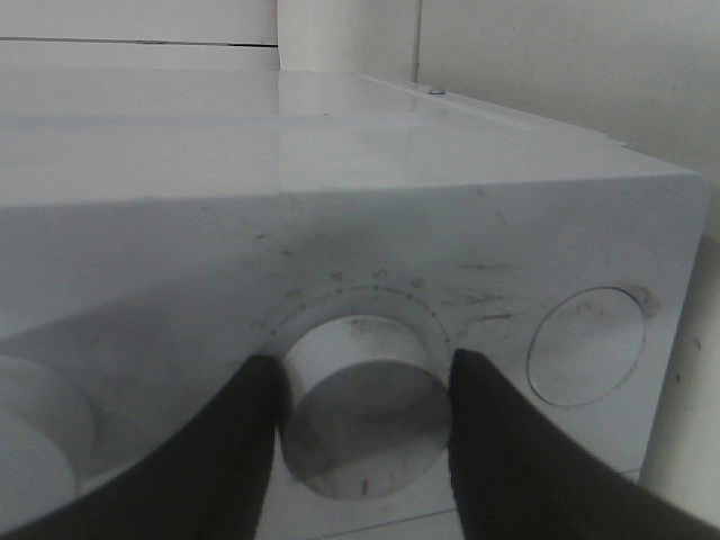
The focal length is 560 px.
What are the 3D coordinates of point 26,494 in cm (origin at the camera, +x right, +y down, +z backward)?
(-5.9, 4.4, -10.1)

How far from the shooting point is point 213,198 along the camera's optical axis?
0.108 m

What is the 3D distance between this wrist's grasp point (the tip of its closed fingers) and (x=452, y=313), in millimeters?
29

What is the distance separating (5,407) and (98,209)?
0.120ft

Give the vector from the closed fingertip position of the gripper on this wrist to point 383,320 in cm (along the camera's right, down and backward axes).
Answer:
(0.5, -1.6, -0.2)

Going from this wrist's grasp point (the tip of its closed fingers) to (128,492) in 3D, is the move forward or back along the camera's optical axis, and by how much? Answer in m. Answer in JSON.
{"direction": "back", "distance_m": 0.052}

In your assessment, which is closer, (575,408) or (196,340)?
(196,340)

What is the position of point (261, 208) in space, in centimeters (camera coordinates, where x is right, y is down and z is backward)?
(-2.0, -0.8, -11.1)

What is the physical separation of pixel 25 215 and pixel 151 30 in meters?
0.810

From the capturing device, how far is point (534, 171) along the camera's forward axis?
0.134m

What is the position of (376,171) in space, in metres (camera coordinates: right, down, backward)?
(0.004, -0.018, -0.128)

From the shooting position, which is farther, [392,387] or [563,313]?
[563,313]

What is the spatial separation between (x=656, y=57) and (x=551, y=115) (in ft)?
0.187

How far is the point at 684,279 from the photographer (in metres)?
0.149

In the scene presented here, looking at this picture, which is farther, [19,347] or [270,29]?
[270,29]

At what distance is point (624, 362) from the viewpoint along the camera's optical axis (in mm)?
153

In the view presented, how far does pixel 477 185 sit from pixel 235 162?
0.182ft

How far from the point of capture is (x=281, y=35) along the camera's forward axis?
873mm

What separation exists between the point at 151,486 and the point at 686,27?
0.183 meters

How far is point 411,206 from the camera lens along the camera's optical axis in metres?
0.120

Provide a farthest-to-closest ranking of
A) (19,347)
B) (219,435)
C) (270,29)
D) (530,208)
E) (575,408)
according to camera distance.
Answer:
(270,29)
(575,408)
(530,208)
(19,347)
(219,435)

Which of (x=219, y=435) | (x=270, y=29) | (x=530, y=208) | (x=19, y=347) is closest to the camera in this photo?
(x=219, y=435)

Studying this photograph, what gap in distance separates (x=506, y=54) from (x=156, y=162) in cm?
19.4

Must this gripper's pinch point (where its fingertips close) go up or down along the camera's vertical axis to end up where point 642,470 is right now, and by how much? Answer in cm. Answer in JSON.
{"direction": "down", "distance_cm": 4.6}

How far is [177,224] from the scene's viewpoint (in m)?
0.108

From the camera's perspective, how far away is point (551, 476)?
0.242 feet

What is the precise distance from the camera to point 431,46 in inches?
13.77
